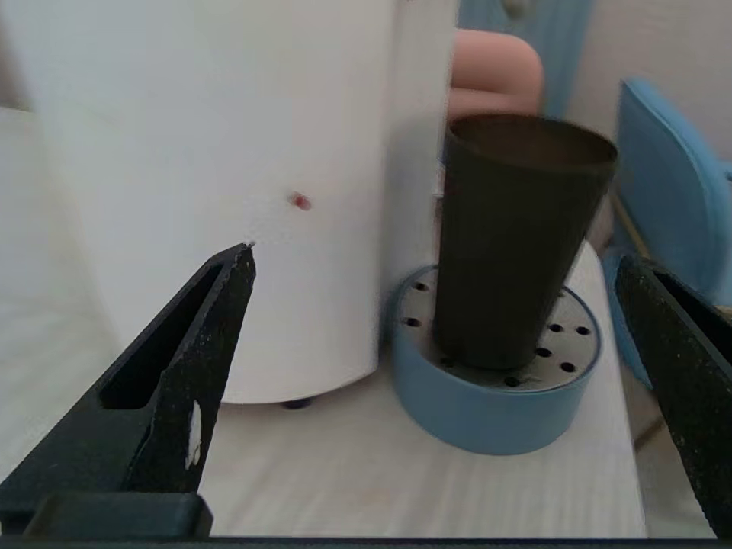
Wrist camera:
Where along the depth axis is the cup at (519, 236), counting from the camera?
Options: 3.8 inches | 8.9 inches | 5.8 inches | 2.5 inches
8.9 inches
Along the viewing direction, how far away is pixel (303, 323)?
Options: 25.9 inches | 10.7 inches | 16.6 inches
10.7 inches
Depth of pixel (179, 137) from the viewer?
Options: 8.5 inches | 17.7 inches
8.5 inches
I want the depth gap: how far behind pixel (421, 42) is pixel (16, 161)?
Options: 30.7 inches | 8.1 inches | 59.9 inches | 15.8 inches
15.8 inches
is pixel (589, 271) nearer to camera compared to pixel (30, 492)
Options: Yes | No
No
